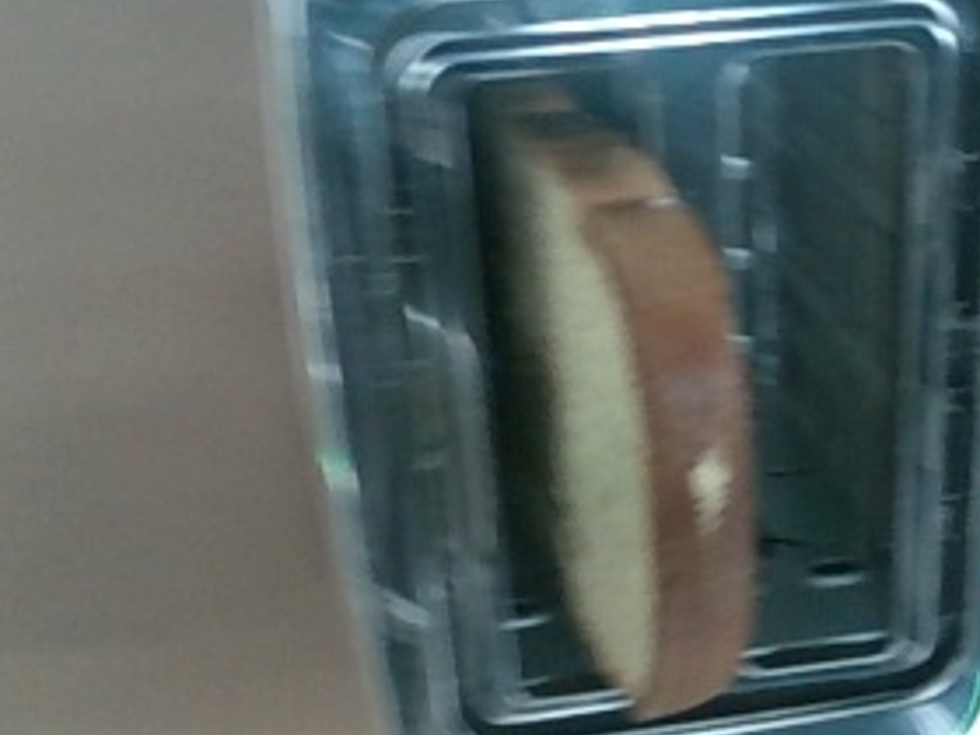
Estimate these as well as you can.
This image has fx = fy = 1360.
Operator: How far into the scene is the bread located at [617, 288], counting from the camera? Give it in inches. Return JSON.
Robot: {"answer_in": 9.0}
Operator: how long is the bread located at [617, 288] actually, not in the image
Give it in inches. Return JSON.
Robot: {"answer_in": 4.6}
